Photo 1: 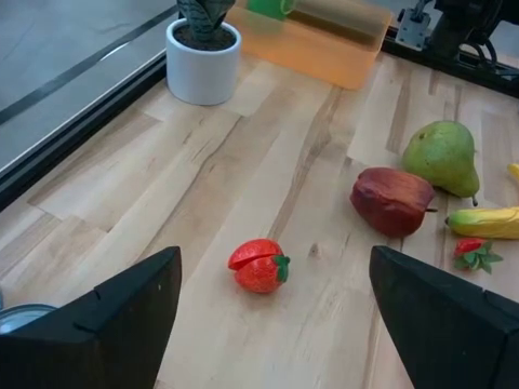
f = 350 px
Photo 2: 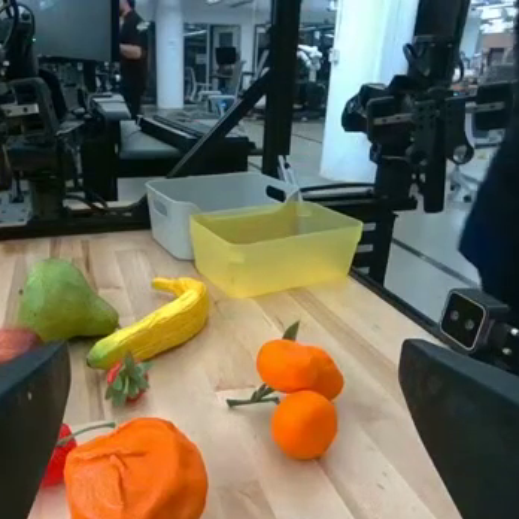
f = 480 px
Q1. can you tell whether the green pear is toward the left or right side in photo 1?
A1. right

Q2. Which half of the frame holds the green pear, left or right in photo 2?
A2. left

